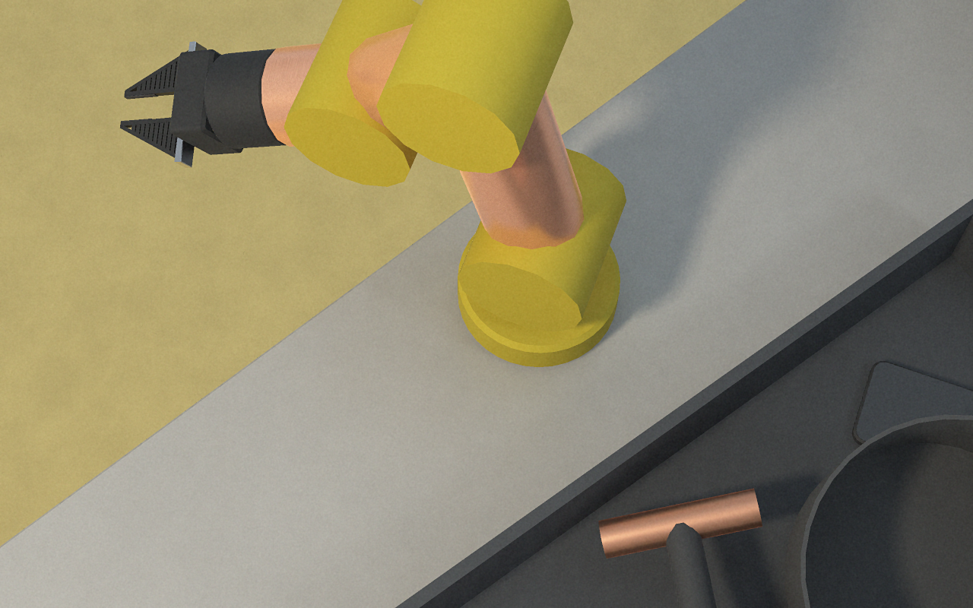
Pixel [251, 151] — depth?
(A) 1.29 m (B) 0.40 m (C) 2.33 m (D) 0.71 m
C

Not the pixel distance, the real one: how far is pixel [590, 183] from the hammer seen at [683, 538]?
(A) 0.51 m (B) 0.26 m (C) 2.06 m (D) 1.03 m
B

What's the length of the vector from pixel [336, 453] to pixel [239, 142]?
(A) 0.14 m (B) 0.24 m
B

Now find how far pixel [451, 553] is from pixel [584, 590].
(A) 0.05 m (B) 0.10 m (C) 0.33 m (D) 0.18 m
B

